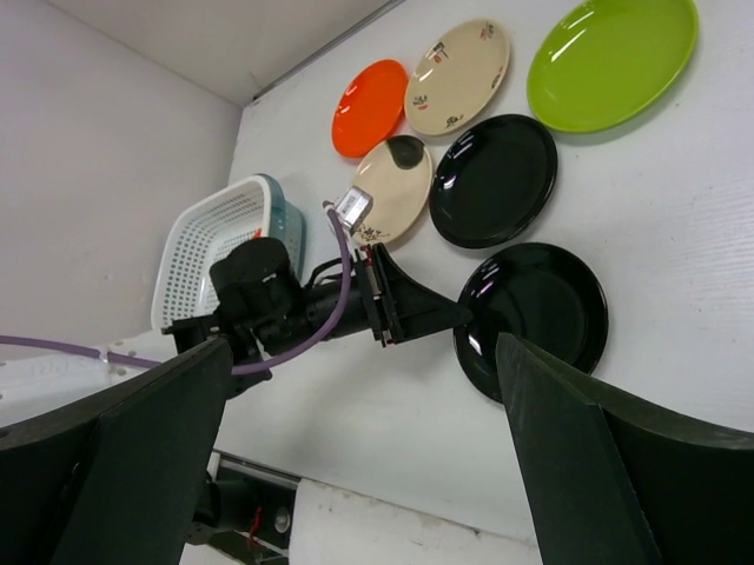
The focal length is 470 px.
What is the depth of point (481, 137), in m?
0.51
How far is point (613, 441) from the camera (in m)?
0.07
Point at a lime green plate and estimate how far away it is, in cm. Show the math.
Pixel: (614, 53)
Edge pixels: (531, 66), (683, 66)
Size in pixels = 683 - 531 = 152 px
Physical size: about 14.5 cm
Depth = focal length * physical size / size in pixels = 470 * 14.5 / 152 = 44.8 cm
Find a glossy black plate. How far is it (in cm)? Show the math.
Pixel: (535, 293)
Edge pixels: (455, 340), (602, 292)
Size in pixels = sqrt((602 - 455)^2 + (340 - 292)^2) = 155 px
Physical size: about 14.4 cm
Depth = focal length * physical size / size in pixels = 470 * 14.4 / 155 = 43.7 cm
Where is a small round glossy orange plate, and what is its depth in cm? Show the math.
Pixel: (370, 108)
Edge pixels: (334, 145), (406, 73)
Size in pixels = sqrt((406 - 334)^2 + (145 - 73)^2) = 102 px
Physical size: about 14.6 cm
Depth = focal length * physical size / size in pixels = 470 * 14.6 / 102 = 67.3 cm
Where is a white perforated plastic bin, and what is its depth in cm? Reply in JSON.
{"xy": [252, 208], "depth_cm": 78.5}
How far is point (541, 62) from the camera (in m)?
0.48
